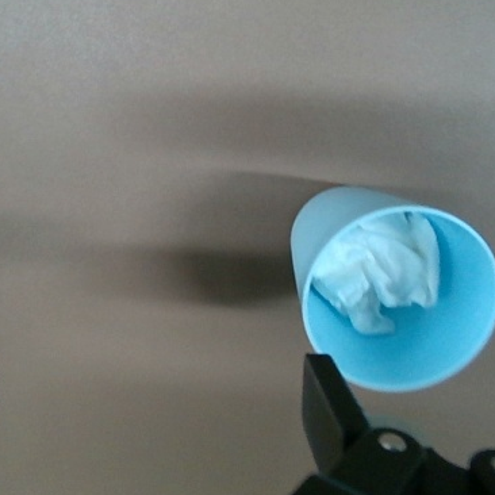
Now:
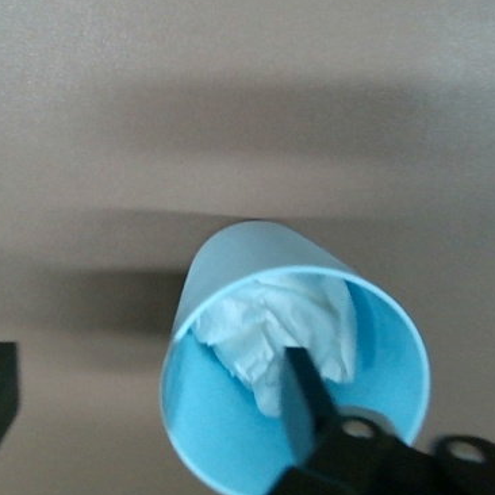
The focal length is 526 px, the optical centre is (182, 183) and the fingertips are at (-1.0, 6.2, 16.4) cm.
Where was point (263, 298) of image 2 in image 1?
[366, 240]
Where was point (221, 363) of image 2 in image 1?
[320, 295]
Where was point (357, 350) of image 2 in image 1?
[438, 283]
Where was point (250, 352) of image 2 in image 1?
[351, 283]
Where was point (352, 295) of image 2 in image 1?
[438, 240]
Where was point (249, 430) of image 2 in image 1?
[351, 342]
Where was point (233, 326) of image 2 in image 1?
[338, 262]
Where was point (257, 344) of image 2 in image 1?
[356, 277]
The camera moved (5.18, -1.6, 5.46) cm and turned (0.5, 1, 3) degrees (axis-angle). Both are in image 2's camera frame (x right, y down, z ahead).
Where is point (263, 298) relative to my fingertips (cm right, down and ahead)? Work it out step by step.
Match in image 1: (366, 240)
Lens distortion: small
Without the rotation = (366, 240) rotated by (-0.5, -1, -3) degrees = (359, 235)
Parallax in x = 359 - 263 = 96 px
Pixels from centre = 359 - 182 = 177 px
Depth = (focal length × move right - pixels from centre × move ahead) / parallax = (526 × 5.18 - 177 × 5.46) / 96 = (2724.68 - 966.42) / 96 = 1758.26 / 96 = 18.3 cm
Right of the camera = (x - centre x) × depth / focal length = (263 - 182) × 18.3 / 526 = 2.8 cm
Down from the camera = (y - centre y) × depth / focal length = (298 - 183) × 18.3 / 526 = 4.0 cm
Offset = (right, down, depth) - fingertips = (2.8, 4.0, 18.3) - (-1.0, 6.2, 16.4) = (3.8, -2.2, 1.9) cm
Between the fingers? no
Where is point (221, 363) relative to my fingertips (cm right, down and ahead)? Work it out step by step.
Match in image 1: (320, 295)
Lens distortion: small
Without the rotation = (320, 295) rotated by (-0.5, -1, -3) degrees = (316, 292)
Parallax in x = 316 - 221 = 95 px
Pixels from centre = 316 - 182 = 134 px
Depth = (focal length × move right - pixels from centre × move ahead) / parallax = (526 × 5.18 - 134 × 5.46) / 95 = (2724.68 - 731.64) / 95 = 1993.04 / 95 = 21.0 cm
Right of the camera = (x - centre x) × depth / focal length = (221 - 182) × 21.0 / 526 = 1.6 cm
Down from the camera = (y - centre y) × depth / focal length = (363 - 183) × 21.0 / 526 = 7.2 cm
Offset = (right, down, depth) - fingertips = (1.6, 7.2, 21.0) - (-1.0, 6.2, 16.4) = (2.6, 1.0, 4.6) cm
Between the fingers? no
